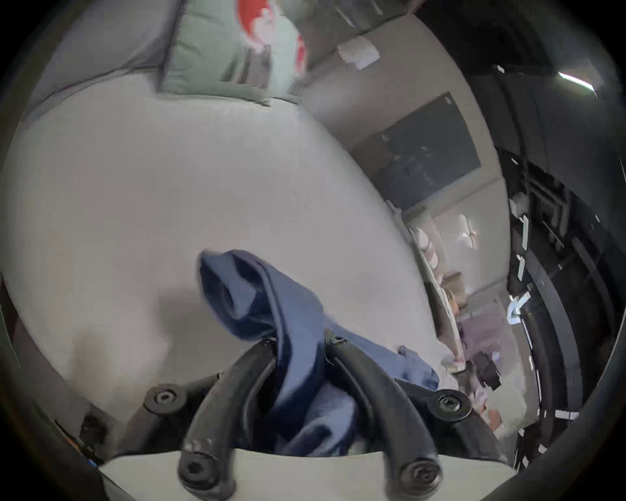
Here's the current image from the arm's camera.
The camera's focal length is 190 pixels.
the spot at (242, 139) further from lens than the spot at (425, 156)
1: No
2: Yes
1: No
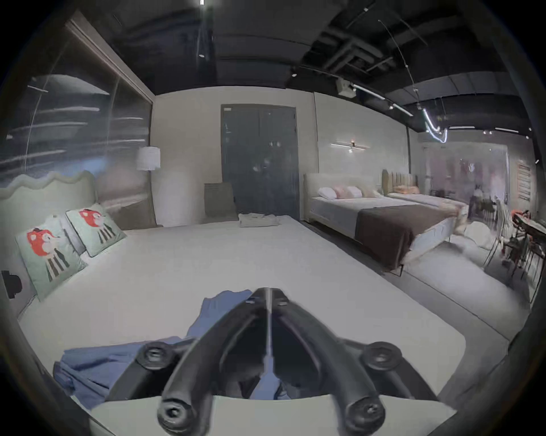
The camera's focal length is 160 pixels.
the spot at (183, 201) further from lens than the spot at (327, 160)
1: No
2: Yes
1: No
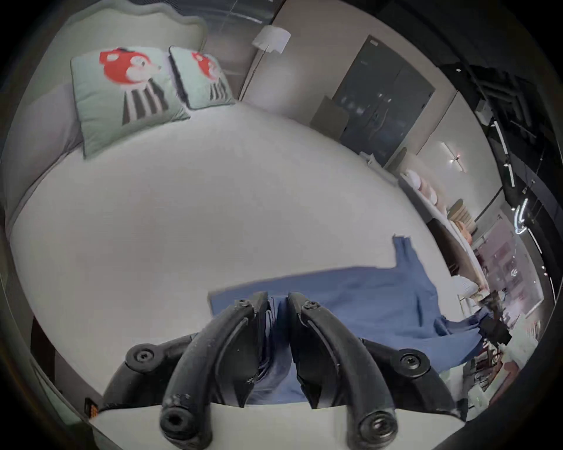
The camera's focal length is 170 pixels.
the spot at (391, 165) further from lens than the spot at (262, 106)
1: No
2: Yes
2: Yes
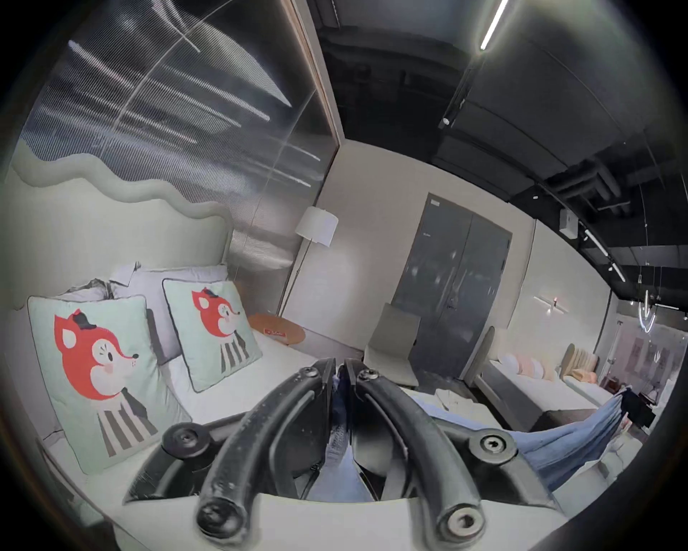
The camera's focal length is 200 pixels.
the spot at (403, 102) further from lens than the spot at (257, 326)
1: Yes
2: No
1: Yes
